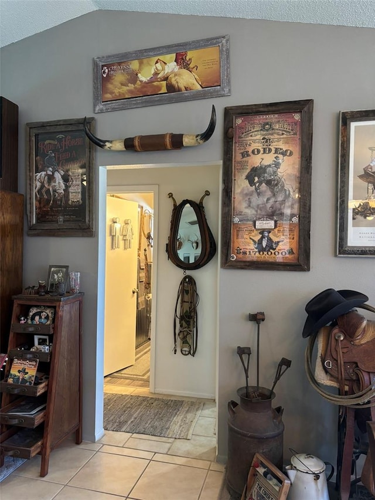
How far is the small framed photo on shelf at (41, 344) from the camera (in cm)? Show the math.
Endpoints: (42, 335), (42, 351)
Physical span ≈ 11.6 cm
Span in pixels = 351 − 335 = 16 px
Focal length ≈ 330 px
Distance = focal length × physical span / span in pixels = 330 × 11.6 / 16 = 239.2 cm
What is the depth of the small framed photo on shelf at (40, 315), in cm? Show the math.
Endpoints: (28, 315), (54, 315)
Physical span ≈ 18.0 cm
Span in pixels = 54 − 28 = 26 px
Distance = focal length × physical span / span in pixels = 330 × 18.0 / 26 = 228.5 cm
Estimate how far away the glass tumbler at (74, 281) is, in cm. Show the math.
Endpoints: (74, 271), (74, 293)
Physical span ≈ 16.1 cm
Span in pixels = 293 − 271 = 22 px
Distance = focal length × physical span / span in pixels = 330 × 16.1 / 22 = 241.5 cm
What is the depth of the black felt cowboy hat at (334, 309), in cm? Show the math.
Endpoints: (302, 335), (367, 296)
Physical span ≈ 42.2 cm
Span in pixels = √((367 − 302)² + (335 − 296)²) = 76 px
Distance = focal length × physical span / span in pixels = 330 × 42.2 / 76 = 183.2 cm
